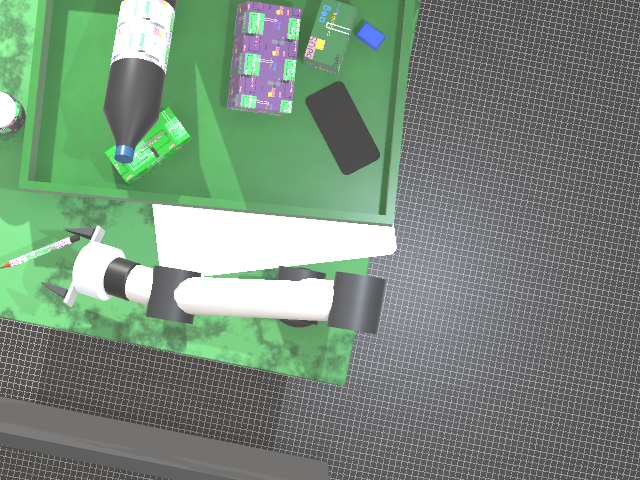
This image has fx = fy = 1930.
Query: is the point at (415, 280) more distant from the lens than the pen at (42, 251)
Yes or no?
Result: yes
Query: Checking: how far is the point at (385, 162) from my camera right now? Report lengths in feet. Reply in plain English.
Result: Around 10.3ft.
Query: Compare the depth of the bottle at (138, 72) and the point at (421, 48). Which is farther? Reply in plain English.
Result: The more distant is the point at (421, 48).
